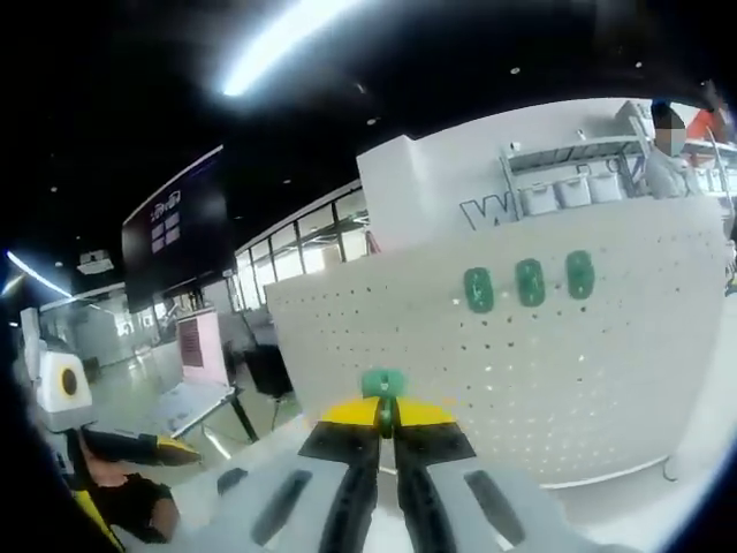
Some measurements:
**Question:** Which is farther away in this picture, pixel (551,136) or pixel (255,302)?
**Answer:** pixel (255,302)

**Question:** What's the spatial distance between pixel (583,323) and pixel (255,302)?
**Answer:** approx. 6.205 meters

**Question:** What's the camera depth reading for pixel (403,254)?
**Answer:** approx. 0.259 meters

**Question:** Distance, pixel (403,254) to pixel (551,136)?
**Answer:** approx. 2.825 meters

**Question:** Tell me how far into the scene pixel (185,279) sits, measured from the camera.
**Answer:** approx. 0.479 meters

